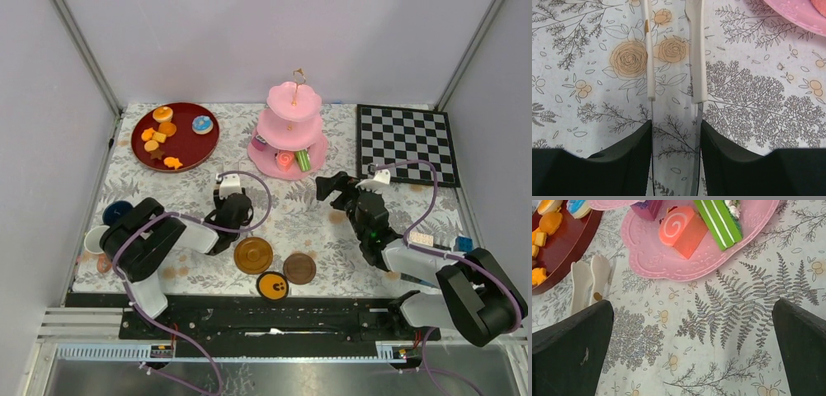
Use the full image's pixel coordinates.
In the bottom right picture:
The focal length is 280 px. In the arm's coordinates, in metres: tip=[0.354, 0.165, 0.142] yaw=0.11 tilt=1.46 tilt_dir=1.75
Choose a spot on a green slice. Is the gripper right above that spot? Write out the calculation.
Green slice: pixel (718, 214)
Going straight down, the gripper lands at: (781, 361)
Error right in the image ≈ -0.033 m
Error up in the image ≈ 0.161 m
Image right, in the arm's axes = (cos(yaw), sin(yaw)) = (cos(0.11), sin(0.11)) = (0.994, 0.110)
Image up, in the arm's axes = (-sin(yaw), cos(yaw)) = (-0.110, 0.994)
Move = error right × image right + error up × image up = -0.033 × (0.994, 0.110) + 0.161 × (-0.110, 0.994) = (-0.051, 0.156) m
New position = tip + move = (0.354, 0.165) + (-0.051, 0.156) = (0.303, 0.321) m
Length of the move = √((-0.051)² + 0.156²) = 0.164 m
Lined up (within 0.02 m)? 0.164 ≥ 0.02, so no
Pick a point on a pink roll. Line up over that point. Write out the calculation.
Pink roll: pixel (681, 232)
Going straight down, the gripper lands at: (781, 361)
Error right in the image ≈ -0.080 m
Error up in the image ≈ 0.155 m
Image right, in the arm's axes = (cos(yaw), sin(yaw)) = (cos(0.11), sin(0.11)) = (0.994, 0.110)
Image up, in the arm's axes = (-sin(yaw), cos(yaw)) = (-0.110, 0.994)
Move = error right × image right + error up × image up = -0.080 × (0.994, 0.110) + 0.155 × (-0.110, 0.994) = (-0.097, 0.145) m
New position = tip + move = (0.354, 0.165) + (-0.097, 0.145) = (0.257, 0.310) m
Length of the move = √((-0.097)² + 0.145²) = 0.174 m
Lined up to begin with (within 0.02 m)? 0.174 ≥ 0.02, so no
